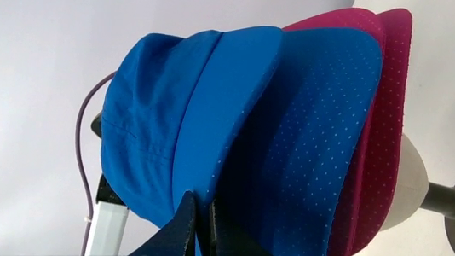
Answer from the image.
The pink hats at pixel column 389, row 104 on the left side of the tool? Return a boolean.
false
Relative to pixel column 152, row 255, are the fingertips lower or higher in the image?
higher
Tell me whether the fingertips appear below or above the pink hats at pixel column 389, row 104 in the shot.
below
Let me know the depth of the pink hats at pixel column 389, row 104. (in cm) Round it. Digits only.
14
